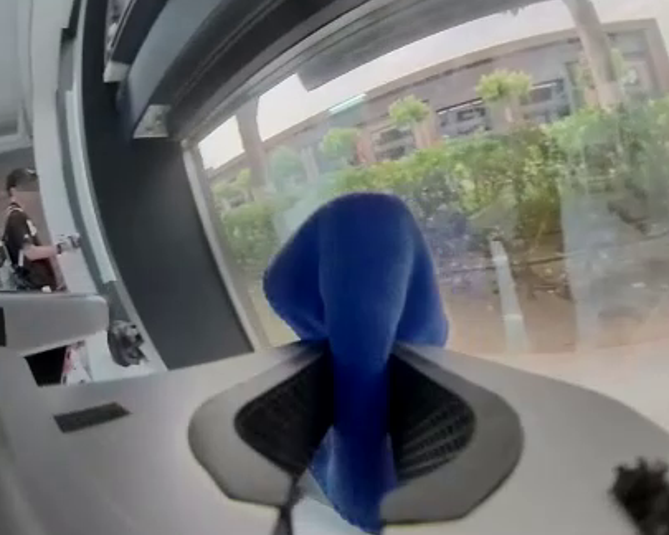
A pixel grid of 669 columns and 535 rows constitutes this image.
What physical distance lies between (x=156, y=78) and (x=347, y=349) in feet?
0.75

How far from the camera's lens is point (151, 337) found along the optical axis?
0.903ft

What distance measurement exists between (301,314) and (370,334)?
0.112 ft

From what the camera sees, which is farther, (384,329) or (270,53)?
(270,53)

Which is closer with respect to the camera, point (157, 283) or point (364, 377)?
point (364, 377)

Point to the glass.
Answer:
[608, 189]

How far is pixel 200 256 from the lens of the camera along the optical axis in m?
0.32

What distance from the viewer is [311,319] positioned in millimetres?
108

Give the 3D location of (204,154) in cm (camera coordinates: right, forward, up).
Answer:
(-18.1, 29.9, 14.5)

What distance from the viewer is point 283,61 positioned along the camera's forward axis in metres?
0.16

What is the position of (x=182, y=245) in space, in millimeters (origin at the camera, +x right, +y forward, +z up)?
(-194, 298, 22)

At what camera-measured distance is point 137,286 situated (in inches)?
10.19

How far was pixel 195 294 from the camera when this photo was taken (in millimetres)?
313

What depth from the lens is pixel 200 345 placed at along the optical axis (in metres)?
0.32

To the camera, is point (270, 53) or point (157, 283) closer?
point (270, 53)

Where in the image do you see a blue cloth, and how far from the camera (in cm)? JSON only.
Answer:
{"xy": [355, 289], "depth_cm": 9.3}

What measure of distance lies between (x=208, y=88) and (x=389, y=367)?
0.849ft

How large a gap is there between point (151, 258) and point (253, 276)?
136 millimetres

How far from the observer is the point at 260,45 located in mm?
136
